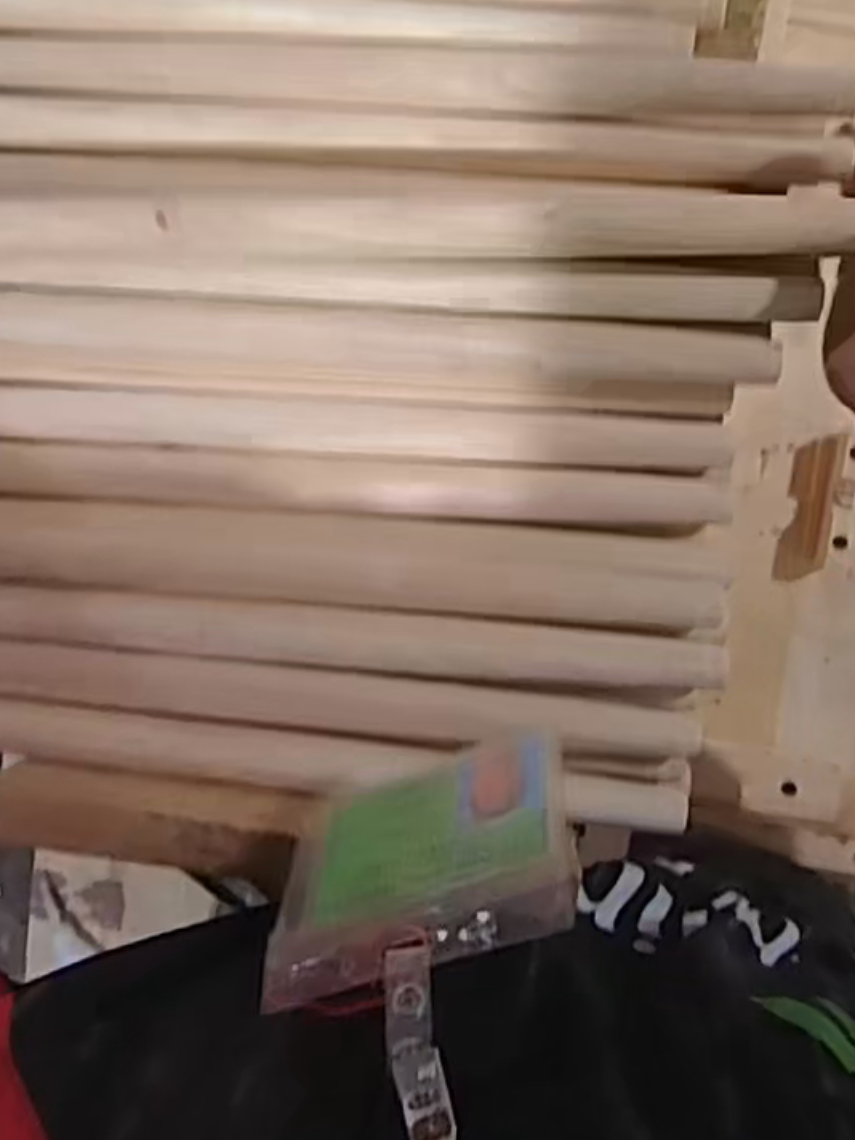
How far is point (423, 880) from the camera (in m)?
0.313
